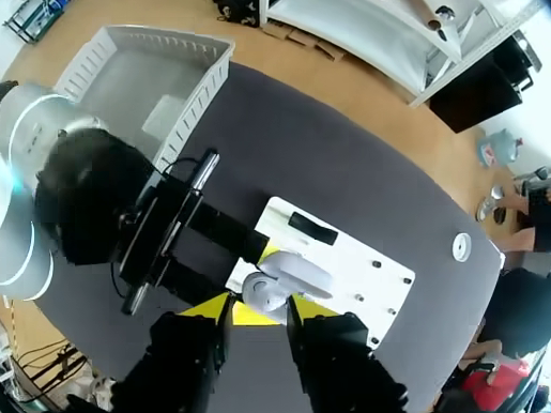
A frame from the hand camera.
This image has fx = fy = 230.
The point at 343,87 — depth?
Approximately 1.191m

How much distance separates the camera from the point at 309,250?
Approximately 0.327m

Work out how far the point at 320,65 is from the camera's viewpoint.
Approximately 1.191m

